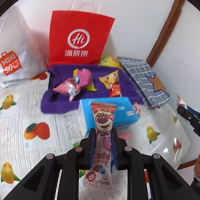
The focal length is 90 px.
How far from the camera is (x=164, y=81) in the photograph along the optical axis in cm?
58.1

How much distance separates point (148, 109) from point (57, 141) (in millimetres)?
365

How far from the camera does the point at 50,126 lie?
0.741 ft

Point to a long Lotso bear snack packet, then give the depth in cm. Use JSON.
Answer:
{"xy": [103, 122], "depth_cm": 11.4}

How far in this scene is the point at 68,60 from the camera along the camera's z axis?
362mm

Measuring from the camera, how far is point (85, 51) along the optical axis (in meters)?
0.352

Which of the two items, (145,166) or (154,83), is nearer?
(145,166)

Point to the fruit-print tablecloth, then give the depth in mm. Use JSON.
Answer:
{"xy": [32, 108], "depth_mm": 240}

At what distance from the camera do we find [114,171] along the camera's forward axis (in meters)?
0.184

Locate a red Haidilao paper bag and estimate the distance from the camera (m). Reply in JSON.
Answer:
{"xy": [80, 38], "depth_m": 0.301}

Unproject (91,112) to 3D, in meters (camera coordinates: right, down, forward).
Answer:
(-0.019, 0.029, 0.220)

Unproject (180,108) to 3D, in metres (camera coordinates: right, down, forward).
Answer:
(0.167, 0.013, 0.144)

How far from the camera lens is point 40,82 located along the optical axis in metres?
0.316

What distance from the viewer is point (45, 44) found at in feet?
1.096

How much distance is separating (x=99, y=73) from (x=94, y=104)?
0.320m

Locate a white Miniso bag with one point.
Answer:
(10,50)

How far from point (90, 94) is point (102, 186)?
28.8 cm

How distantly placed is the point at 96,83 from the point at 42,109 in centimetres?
22.5

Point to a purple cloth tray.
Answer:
(64,99)

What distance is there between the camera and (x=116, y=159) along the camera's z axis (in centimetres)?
6.4

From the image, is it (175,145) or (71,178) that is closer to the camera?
(71,178)

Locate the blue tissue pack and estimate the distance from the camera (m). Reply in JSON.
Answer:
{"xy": [119, 108], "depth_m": 0.251}
